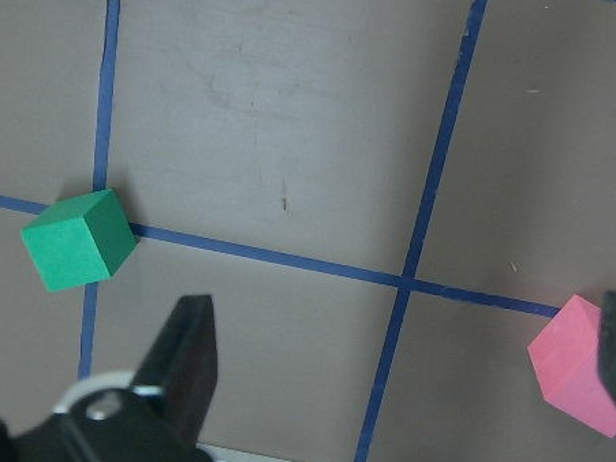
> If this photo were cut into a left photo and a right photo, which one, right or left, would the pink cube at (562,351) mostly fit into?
Right.
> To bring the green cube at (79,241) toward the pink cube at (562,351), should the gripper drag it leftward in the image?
No.
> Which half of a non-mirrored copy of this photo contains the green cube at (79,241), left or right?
Left.
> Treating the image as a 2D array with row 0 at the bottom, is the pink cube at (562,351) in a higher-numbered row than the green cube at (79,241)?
No.
